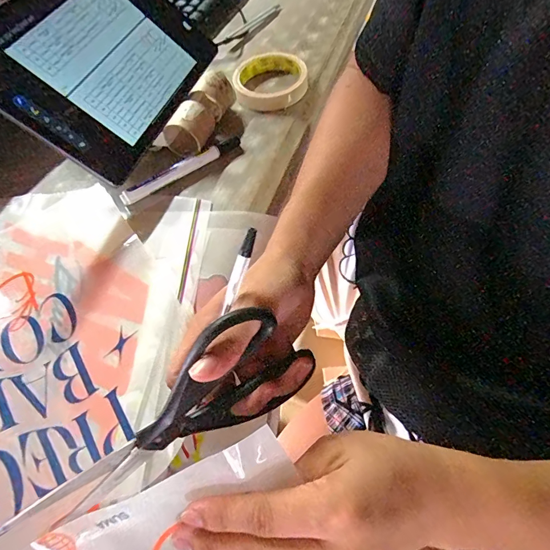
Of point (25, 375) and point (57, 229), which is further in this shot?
point (57, 229)

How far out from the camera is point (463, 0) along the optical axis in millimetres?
359

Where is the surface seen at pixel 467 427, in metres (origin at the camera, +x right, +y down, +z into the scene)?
(0.184, 0.146, 0.365)

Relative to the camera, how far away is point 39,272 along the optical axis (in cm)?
35.7

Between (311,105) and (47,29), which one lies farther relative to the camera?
(311,105)

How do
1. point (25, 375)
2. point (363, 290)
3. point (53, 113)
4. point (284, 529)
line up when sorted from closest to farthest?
point (284, 529)
point (25, 375)
point (53, 113)
point (363, 290)

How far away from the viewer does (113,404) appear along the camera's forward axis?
0.292 meters

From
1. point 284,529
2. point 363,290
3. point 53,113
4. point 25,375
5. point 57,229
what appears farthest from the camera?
point 363,290

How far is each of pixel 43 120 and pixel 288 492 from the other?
0.357m

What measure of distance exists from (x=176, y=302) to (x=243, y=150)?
19.9cm

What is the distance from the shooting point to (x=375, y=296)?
1.490 feet

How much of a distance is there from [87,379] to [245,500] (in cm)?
17.8

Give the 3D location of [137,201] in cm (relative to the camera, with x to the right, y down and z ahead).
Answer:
(-14.4, -7.7, 39.7)

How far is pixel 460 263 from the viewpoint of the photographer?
0.416m

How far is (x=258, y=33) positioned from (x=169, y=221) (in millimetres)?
372

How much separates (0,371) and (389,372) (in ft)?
1.212

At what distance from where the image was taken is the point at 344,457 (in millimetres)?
211

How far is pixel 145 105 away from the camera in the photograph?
403 millimetres

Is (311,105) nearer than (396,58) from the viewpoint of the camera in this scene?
No

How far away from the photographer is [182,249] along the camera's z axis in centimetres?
36.3

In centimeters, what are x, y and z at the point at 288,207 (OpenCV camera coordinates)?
(1.1, -5.3, 30.0)

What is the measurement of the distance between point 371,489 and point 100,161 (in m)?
0.347

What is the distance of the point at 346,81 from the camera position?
34.7 cm
